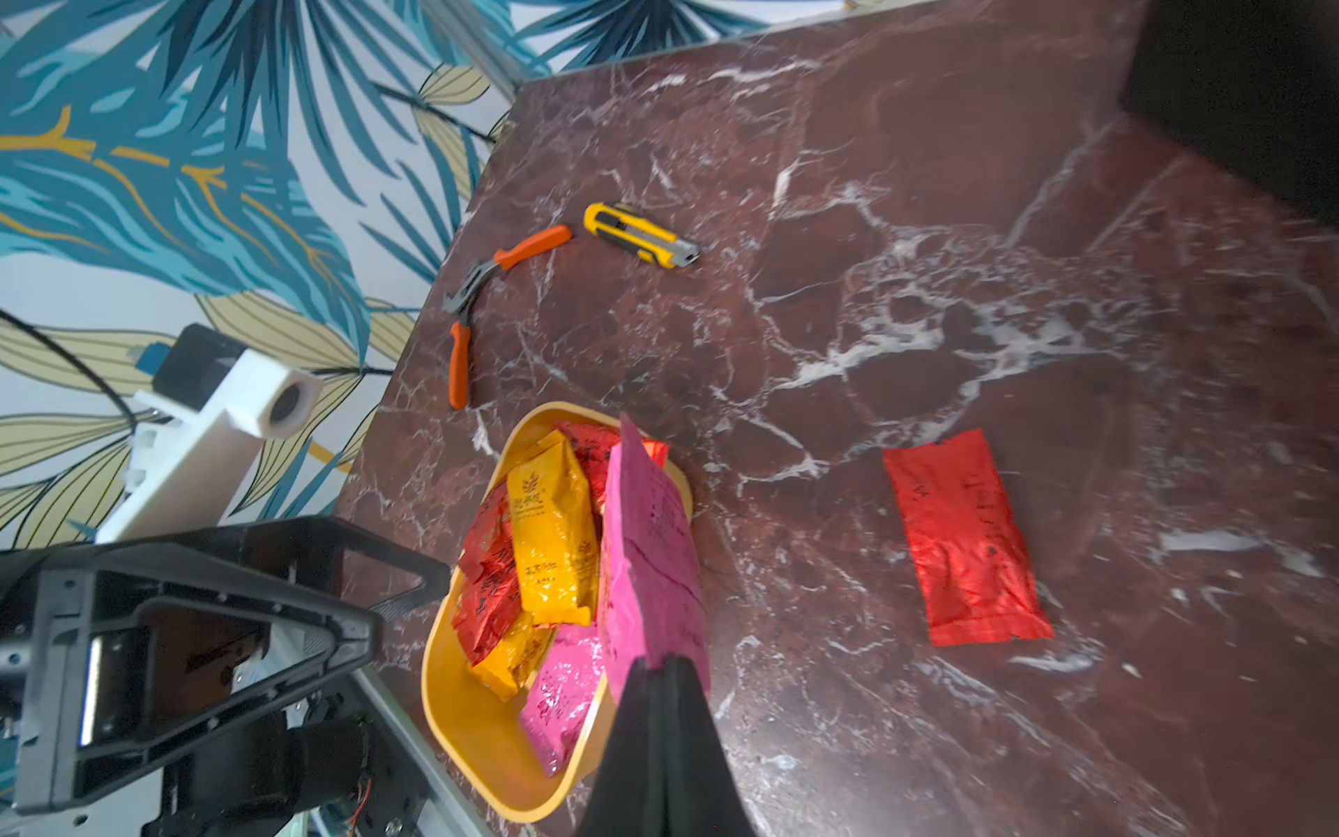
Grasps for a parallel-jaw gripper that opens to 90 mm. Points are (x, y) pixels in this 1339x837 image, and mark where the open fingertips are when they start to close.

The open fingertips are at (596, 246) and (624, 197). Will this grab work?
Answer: No

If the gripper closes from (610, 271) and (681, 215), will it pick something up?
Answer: Yes

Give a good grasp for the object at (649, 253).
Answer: [[626, 264], [655, 218]]

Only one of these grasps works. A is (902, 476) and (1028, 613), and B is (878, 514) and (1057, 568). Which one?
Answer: B

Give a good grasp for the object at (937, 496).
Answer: [[890, 545], [1039, 524]]

